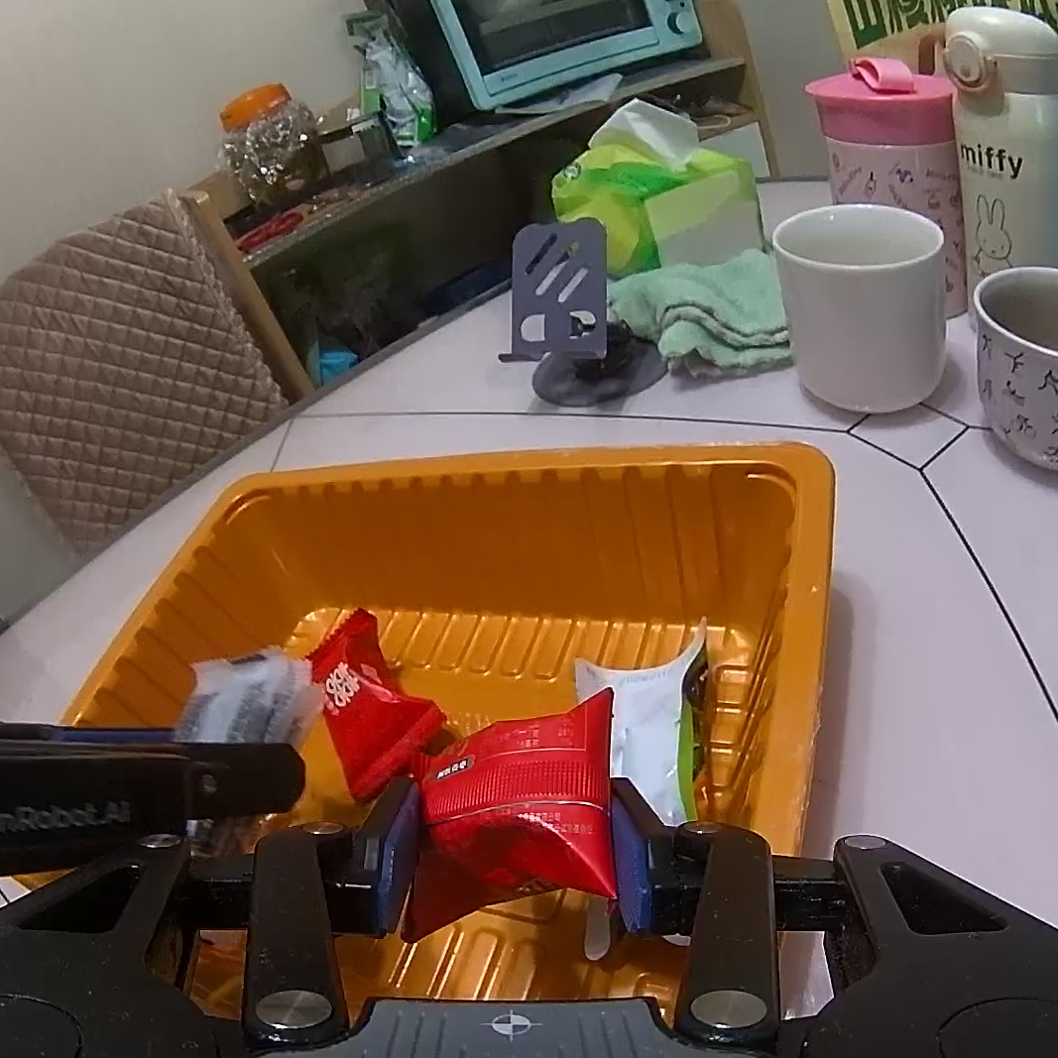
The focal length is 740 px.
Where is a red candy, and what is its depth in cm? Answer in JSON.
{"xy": [520, 797], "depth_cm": 12.8}
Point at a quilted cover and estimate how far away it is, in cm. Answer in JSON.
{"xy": [112, 368], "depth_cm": 92.5}
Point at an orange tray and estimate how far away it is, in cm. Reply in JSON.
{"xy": [498, 569], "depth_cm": 30.0}
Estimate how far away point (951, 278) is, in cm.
33.7
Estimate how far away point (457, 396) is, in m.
0.465
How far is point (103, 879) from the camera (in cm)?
7.7
